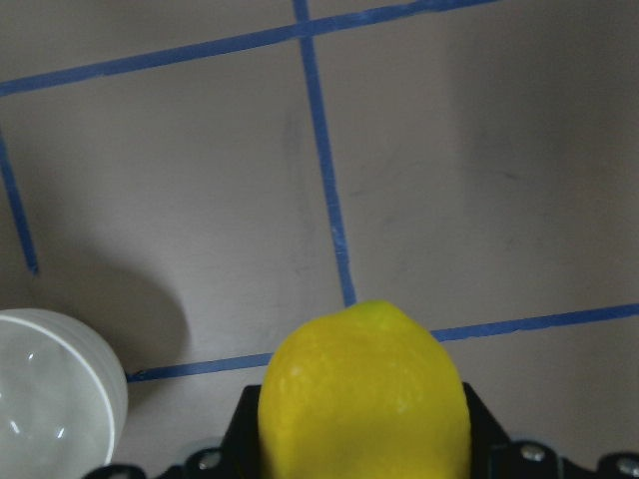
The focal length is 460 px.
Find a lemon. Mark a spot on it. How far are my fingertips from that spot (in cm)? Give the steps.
Where the fingertips would meet: at (356, 407), depth ≈ 16.0 cm
Lemon: at (362, 399), depth ≈ 12.5 cm
Ahead = object depth - fingertip depth = 12.5 - 16.0 = -3.5 cm
Right of the fingertips ≈ -0.1 cm
Down from the fingertips ≈ -1.5 cm
Straight-line distance = √(ahead² + right² + down²) = √((-3.5)² + (-0.1)² + (-1.5)²) = 3.8 cm
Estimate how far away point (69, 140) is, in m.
0.345
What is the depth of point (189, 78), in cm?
33.2
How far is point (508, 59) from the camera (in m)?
0.318
